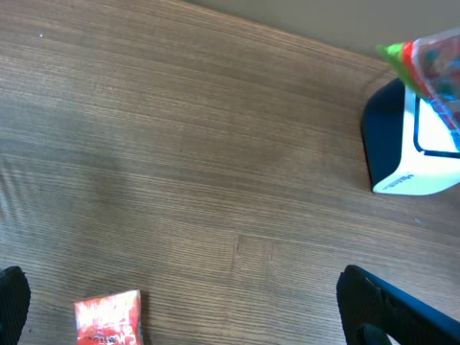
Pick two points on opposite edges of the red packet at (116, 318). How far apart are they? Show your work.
True span ≈ 4.9 cm
Endpoints: (75, 320), (139, 317)
Span in pixels = sqrt((139 - 75)^2 + (320 - 317)^2) = 64 px
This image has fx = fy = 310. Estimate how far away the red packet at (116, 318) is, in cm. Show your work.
Distance from the camera = focal length * true span / span in pixels = 310 * 4.9 / 64 = 23.7 cm
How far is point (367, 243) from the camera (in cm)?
33.4
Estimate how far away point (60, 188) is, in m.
0.298
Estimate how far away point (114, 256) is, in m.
0.286
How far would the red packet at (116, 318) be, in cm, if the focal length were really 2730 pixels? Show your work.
Distance from the camera = focal length * true span / span in pixels = 2730 * 4.9 / 64 = 209.0 cm
